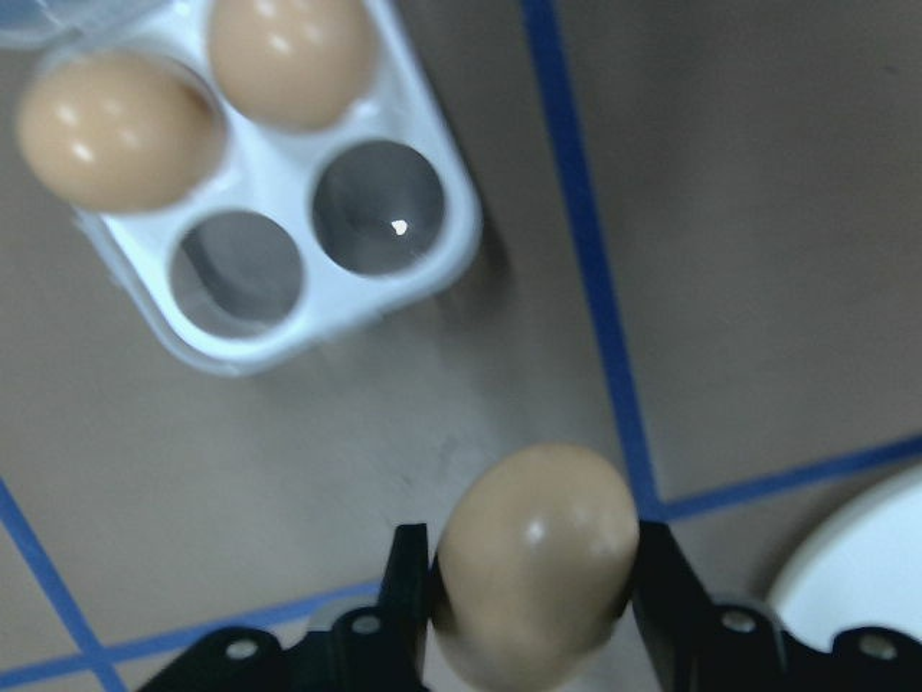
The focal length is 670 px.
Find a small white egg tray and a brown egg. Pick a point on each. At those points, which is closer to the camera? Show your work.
Small white egg tray: at (270, 172), depth ≈ 18.7 cm
Brown egg: at (536, 554), depth ≈ 12.6 cm
Depths: 12.6 < 18.7
Answer: brown egg
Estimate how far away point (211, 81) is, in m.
0.177
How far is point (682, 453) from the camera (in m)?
0.253
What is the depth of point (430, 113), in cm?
18.5
